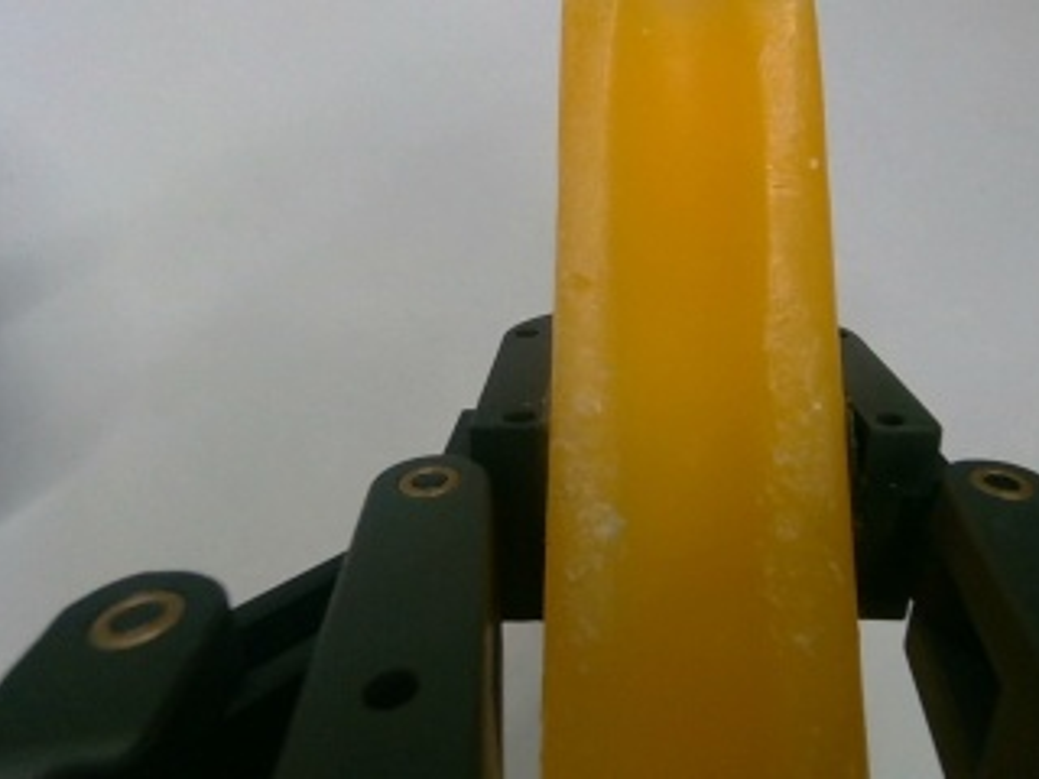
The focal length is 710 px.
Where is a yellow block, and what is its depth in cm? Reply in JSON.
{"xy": [699, 602], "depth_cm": 7.1}
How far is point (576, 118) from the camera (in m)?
0.09
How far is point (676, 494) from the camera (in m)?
0.07
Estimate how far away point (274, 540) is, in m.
0.18
